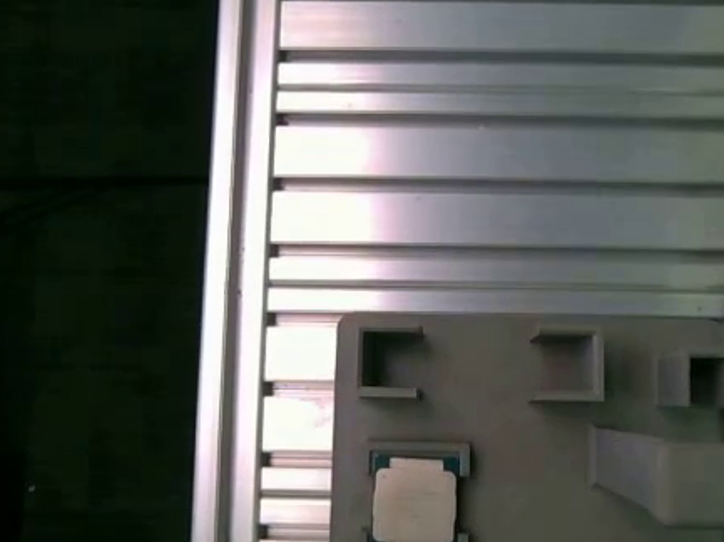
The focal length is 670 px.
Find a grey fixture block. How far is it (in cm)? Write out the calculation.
Pixel: (688, 484)
Edge pixels: (659, 521), (669, 442)
Apparent size = √((669 - 659)² + (521 - 442)²) = 80 px
True size ≈ 2.8 cm
Depth = focal length × true size / apparent size = 670 × 2.8 / 80 = 23.4 cm
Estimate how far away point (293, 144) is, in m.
0.393
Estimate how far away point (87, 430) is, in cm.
121.4
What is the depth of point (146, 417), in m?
1.215
